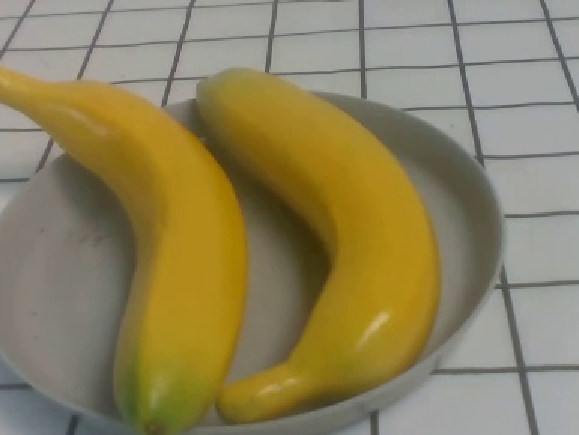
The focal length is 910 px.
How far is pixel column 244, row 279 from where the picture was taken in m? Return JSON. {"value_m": 0.315}
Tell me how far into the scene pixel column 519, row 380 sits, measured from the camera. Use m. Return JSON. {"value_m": 0.314}
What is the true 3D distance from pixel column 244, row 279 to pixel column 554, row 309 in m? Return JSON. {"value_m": 0.119}
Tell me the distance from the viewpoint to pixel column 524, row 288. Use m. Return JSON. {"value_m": 0.350}
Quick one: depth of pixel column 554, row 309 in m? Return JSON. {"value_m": 0.340}
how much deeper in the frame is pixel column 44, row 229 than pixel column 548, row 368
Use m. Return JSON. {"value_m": 0.071}
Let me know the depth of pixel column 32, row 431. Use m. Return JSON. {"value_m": 0.317}
